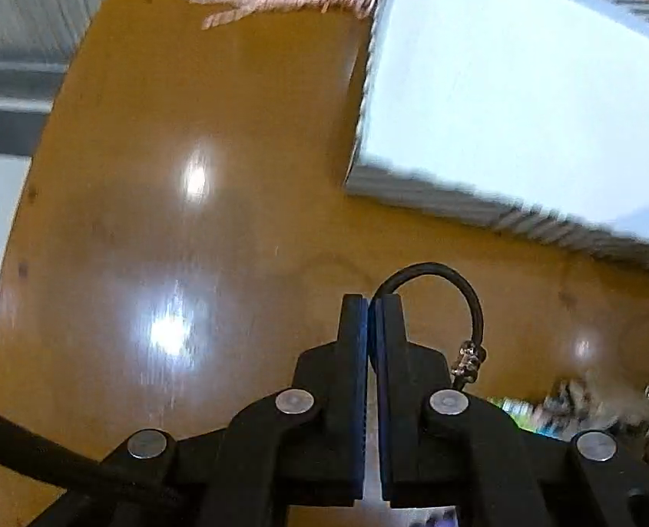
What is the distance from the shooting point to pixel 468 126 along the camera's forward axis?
253mm

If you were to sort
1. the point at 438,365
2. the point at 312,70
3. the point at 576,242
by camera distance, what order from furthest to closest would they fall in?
the point at 312,70 → the point at 576,242 → the point at 438,365

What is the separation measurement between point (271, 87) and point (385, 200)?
0.300 ft

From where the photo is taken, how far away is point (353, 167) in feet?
0.681

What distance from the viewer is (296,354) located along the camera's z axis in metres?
0.212

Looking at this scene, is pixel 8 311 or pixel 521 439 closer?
pixel 521 439

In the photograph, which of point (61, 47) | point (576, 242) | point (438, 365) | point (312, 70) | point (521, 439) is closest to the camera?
point (521, 439)

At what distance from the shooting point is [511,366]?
223 millimetres

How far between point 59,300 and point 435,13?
0.283 metres

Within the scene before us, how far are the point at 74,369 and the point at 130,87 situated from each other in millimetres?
153

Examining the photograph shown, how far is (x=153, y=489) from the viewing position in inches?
2.49

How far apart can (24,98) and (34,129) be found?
0.334ft

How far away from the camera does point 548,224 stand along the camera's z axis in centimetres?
21.8

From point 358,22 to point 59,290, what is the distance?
0.773ft

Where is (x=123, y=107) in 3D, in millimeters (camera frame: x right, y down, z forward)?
(-113, -82, 233)

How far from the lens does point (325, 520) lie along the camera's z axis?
0.193 metres

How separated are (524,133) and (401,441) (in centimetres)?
23.7

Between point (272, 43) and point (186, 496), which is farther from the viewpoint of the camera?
point (272, 43)

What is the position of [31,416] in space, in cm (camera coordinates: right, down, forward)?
(-14.0, 7.8, 18.6)

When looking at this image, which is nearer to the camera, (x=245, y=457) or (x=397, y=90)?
(x=245, y=457)

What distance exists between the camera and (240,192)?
9.06 inches

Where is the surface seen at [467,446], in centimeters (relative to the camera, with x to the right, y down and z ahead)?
(2.3, 3.1, 7.2)

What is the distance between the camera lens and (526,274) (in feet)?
0.780
